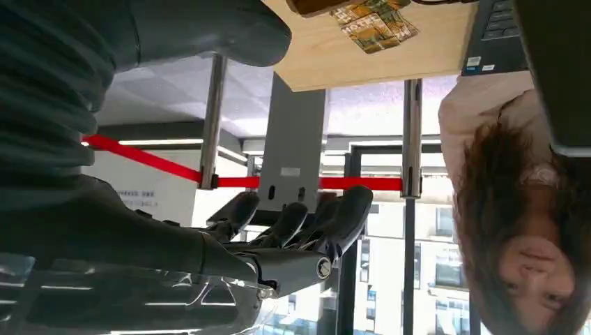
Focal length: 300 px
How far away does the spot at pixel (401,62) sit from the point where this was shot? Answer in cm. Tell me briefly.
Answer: Roughly 49.2cm.
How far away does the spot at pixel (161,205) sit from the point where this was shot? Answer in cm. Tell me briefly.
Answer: Roughly 304.9cm.
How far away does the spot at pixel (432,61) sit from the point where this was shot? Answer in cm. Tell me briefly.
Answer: Roughly 48.8cm.
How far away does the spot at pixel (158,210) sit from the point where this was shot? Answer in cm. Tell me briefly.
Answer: Roughly 304.9cm.
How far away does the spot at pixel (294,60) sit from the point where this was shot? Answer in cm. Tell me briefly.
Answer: Roughly 50.5cm.
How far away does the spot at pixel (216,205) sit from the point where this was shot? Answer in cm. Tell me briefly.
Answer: Roughly 325.5cm.
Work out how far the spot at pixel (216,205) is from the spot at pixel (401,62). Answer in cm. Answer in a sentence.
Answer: That's roughly 300.1cm.
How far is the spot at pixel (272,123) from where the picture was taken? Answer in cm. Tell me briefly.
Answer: About 106.8cm from the camera.
